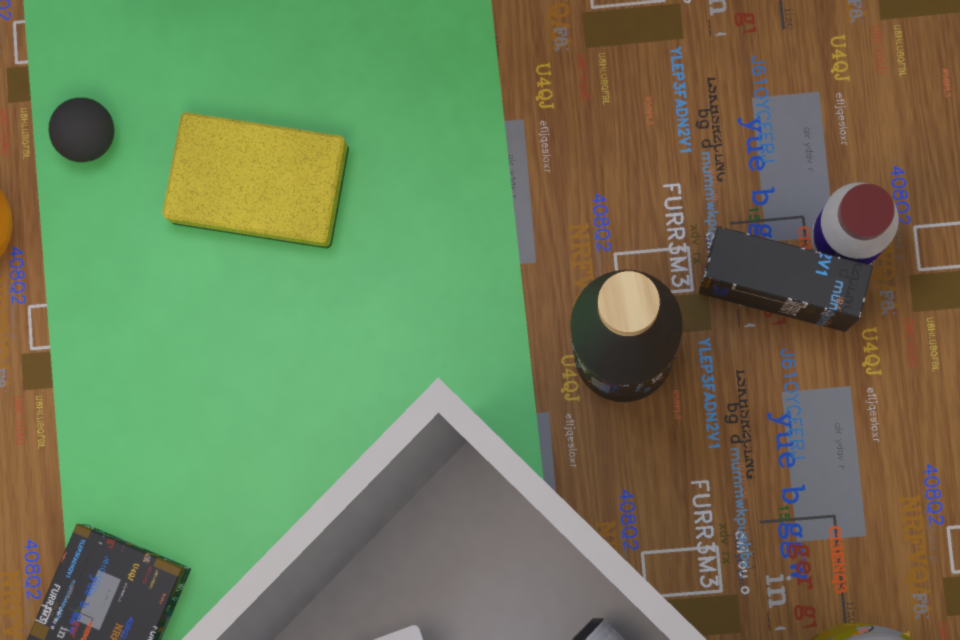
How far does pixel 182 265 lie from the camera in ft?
3.996

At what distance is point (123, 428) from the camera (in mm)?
1207

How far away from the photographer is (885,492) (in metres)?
1.175

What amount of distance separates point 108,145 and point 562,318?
0.297 meters

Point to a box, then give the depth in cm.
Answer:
[785,279], 112.6 cm

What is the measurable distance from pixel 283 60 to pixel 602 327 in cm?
33.6

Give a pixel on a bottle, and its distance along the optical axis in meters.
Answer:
(856, 223), 1.100 meters

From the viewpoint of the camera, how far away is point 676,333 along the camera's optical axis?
3.438ft

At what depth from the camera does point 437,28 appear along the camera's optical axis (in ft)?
4.025

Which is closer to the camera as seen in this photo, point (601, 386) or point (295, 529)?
point (295, 529)

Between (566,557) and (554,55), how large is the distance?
0.308 meters

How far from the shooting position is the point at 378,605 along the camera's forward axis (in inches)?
46.52

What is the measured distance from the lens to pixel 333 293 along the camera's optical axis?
1.210 meters

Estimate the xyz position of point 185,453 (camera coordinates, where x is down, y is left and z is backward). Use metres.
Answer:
(0.081, 0.179, -1.203)

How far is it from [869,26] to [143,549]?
54.3cm

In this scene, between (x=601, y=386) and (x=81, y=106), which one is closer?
(x=601, y=386)

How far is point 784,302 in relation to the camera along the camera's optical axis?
114.0 cm

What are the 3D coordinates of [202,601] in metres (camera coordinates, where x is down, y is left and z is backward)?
(0.170, 0.167, -1.191)

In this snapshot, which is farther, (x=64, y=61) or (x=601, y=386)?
(x=64, y=61)
